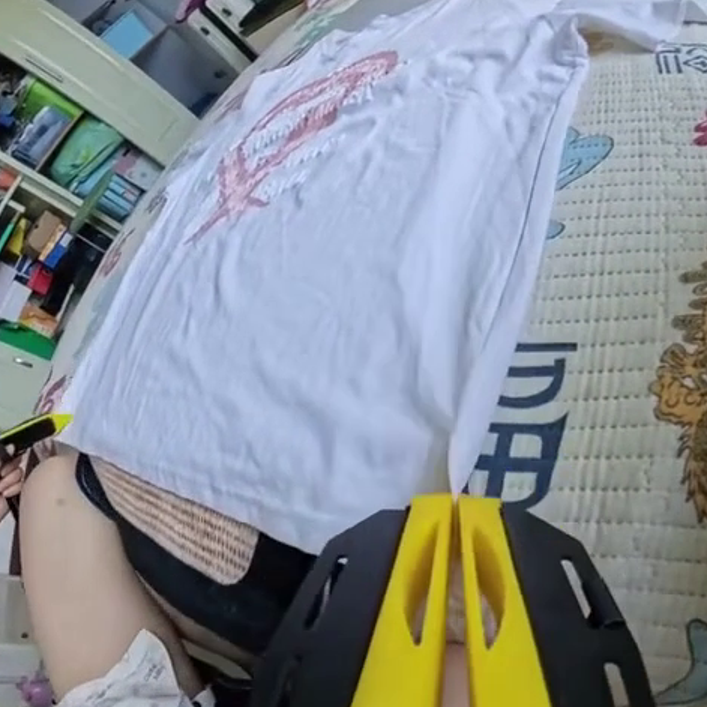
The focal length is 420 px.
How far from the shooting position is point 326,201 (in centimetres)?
40.2

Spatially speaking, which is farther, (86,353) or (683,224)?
(86,353)

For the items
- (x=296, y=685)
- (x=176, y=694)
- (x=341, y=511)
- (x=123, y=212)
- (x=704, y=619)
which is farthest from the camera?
(x=123, y=212)

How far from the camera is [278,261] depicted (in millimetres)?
403

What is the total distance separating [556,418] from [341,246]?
224 millimetres

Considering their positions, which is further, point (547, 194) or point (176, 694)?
point (176, 694)

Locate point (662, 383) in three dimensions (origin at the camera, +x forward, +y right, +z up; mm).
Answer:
(174, 149, -4)

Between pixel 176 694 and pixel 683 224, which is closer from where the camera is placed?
pixel 683 224

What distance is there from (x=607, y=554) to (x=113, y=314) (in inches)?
31.27

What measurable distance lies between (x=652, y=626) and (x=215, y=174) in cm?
77.4

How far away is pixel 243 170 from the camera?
590 millimetres

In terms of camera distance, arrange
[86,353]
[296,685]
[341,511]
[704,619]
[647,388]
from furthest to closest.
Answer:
[86,353]
[341,511]
[647,388]
[704,619]
[296,685]

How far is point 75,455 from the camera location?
62.0 centimetres

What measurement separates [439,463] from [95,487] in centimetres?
54.9

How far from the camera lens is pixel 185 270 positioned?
0.548m

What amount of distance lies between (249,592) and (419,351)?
0.211 metres

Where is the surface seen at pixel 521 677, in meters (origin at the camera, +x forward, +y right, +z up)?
(0.050, 0.026, -0.052)

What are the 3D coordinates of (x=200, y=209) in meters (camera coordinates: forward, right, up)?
(0.630, -0.229, 0.223)

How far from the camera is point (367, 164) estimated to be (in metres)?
0.395

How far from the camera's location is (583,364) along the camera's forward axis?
20.4 cm

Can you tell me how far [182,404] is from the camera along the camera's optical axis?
0.408m

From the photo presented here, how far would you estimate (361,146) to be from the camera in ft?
1.372

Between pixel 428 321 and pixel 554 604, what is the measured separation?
0.697 feet
